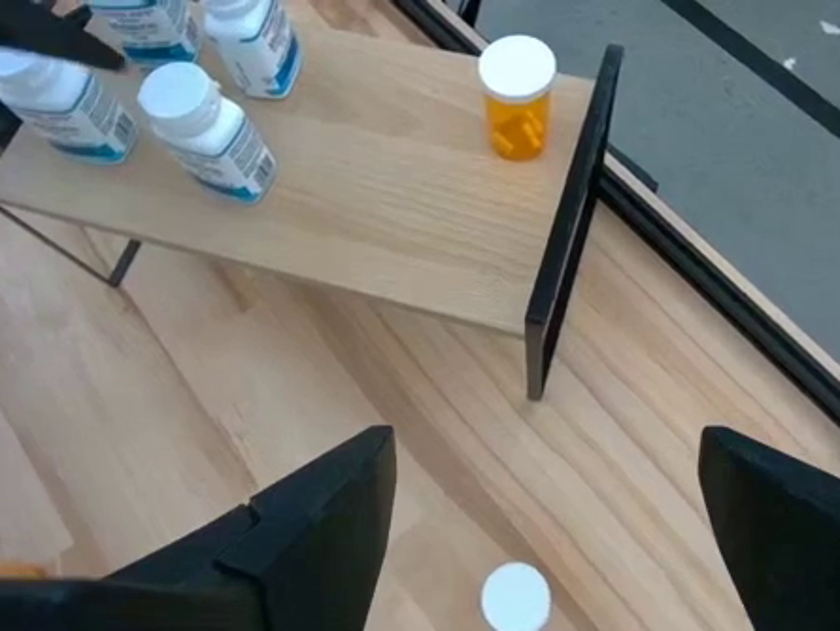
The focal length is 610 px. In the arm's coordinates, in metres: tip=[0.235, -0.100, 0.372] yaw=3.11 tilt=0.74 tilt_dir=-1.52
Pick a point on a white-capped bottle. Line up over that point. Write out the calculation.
White-capped bottle: at (202, 123)
Going straight down, the gripper lands at: (547, 553)
Offset right in the picture ≈ -0.188 m
Offset up in the picture ≈ 0.217 m
Picture right, in the arm's axes = (cos(yaw), sin(yaw)) = (cos(3.11), sin(3.11)) = (-1.000, 0.032)
Picture up, in the arm's axes = (-sin(yaw), cos(yaw)) = (-0.032, -1.000)
Move = offset right * picture right + offset up * picture up = -0.188 * (-1.000, 0.032) + 0.217 * (-0.032, -1.000) = (0.181, -0.223) m
Goal = tip + move = (0.235, -0.100) + (0.181, -0.223) = (0.416, -0.323) m
Length of the move = sqrt(0.181^2 + (-0.223)^2) = 0.287 m
Lined up before the move (within 0.02 m)? 0.287 >= 0.02, so no
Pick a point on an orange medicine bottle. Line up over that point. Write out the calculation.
Orange medicine bottle: at (516, 65)
Going straight down, the gripper lands at: (547, 553)
Offset right in the picture ≈ -0.012 m
Offset up in the picture ≈ 0.256 m
Picture right, in the arm's axes = (cos(yaw), sin(yaw)) = (cos(3.11), sin(3.11)) = (-1.000, 0.032)
Picture up, in the arm's axes = (-sin(yaw), cos(yaw)) = (-0.032, -1.000)
Move = offset right * picture right + offset up * picture up = -0.012 * (-1.000, 0.032) + 0.256 * (-0.032, -1.000) = (0.004, -0.256) m
Goal = tip + move = (0.235, -0.100) + (0.004, -0.256) = (0.239, -0.356) m
Length of the move = sqrt(0.004^2 + (-0.256)^2) = 0.256 m
Lined up before the move (within 0.02 m)? 0.256 >= 0.02, so no
